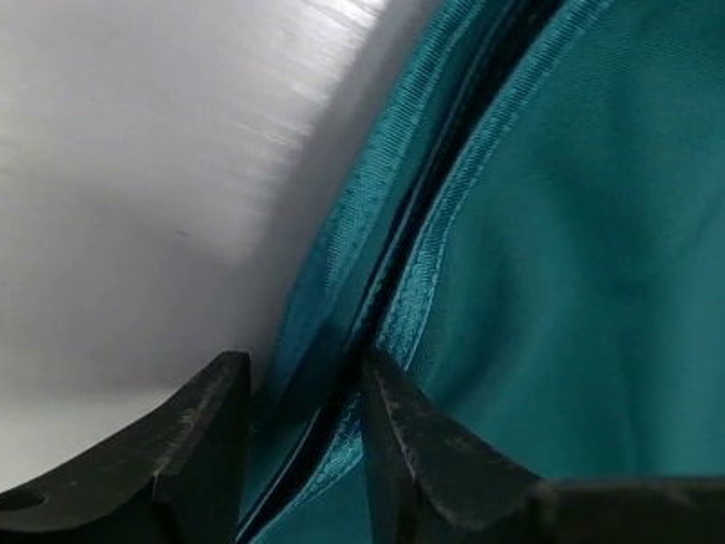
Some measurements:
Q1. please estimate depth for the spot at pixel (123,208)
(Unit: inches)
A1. 4.9 in

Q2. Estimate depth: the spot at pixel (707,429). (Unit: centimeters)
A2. 20.4 cm

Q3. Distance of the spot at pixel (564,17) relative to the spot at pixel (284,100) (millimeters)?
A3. 54 mm

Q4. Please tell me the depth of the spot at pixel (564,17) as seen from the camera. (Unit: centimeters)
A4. 13.3 cm

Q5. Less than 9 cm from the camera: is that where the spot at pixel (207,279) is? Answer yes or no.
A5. no

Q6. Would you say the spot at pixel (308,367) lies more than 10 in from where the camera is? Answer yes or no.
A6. no

